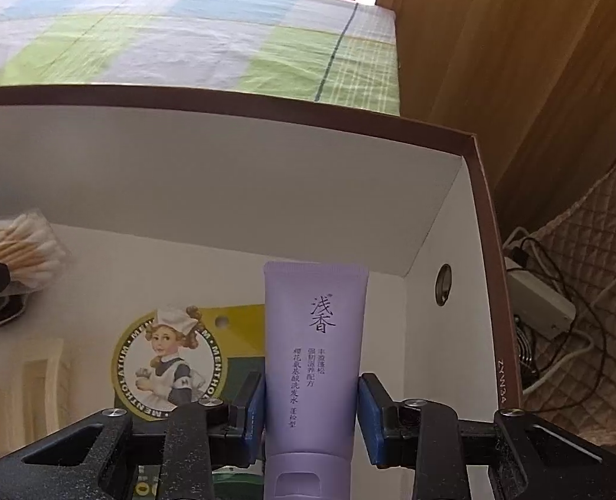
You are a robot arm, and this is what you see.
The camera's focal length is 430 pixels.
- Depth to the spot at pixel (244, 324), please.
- 243 millimetres
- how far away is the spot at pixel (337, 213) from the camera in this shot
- 237 millimetres
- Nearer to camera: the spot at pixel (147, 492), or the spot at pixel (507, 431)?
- the spot at pixel (507, 431)
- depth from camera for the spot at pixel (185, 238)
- 273 millimetres
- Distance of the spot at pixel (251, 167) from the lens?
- 219 millimetres
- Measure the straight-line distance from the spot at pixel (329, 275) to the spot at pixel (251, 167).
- 102 millimetres
